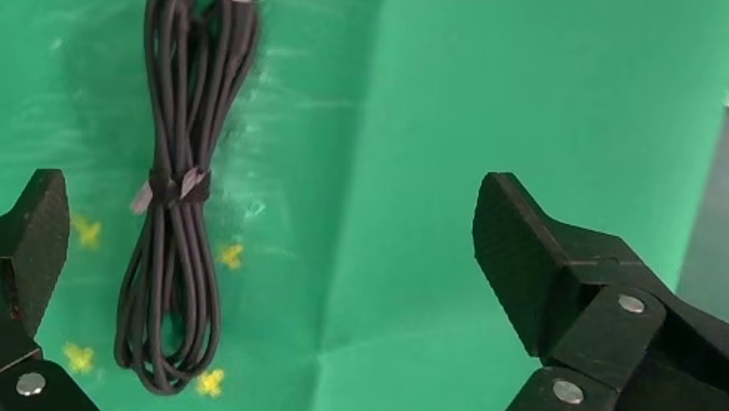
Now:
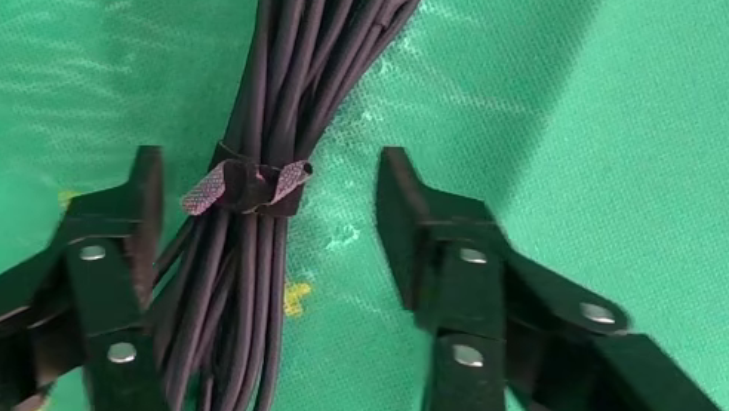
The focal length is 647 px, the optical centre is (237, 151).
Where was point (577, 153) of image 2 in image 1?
[396, 122]
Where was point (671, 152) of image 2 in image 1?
[462, 108]
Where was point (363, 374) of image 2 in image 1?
[292, 298]
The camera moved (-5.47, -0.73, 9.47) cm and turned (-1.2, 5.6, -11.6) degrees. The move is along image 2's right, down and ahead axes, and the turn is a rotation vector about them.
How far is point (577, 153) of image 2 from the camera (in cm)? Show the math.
In image 1: (396, 122)
Lens distortion: small
Corrected for the turn = (396, 122) rotated by (1.2, -5.6, 11.6) degrees = (335, 135)
Disparity in x = 335 - 577 = -242 px
Pixels from centre = 335 - 237 = 98 px
Depth = (focal length · move right - pixels from centre · move ahead) / disparity = (647 · (-5.47) - 98 · 9.47) / (-242) = (-3539.09 - 928.06) / (-242) = -4467.15 / (-242) = 18.5 cm
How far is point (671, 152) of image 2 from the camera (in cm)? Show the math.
In image 1: (462, 108)
Lens distortion: small
Corrected for the turn = (462, 108) rotated by (1.2, -5.6, 11.6) degrees = (399, 134)
Disparity in x = 399 - 671 = -272 px
Pixels from centre = 399 - 237 = 162 px
Depth = (focal length · move right - pixels from centre · move ahead) / disparity = (647 · (-5.47) - 162 · 9.47) / (-272) = (-3539.09 - 1534.14) / (-272) = -5073.23 / (-272) = 18.7 cm
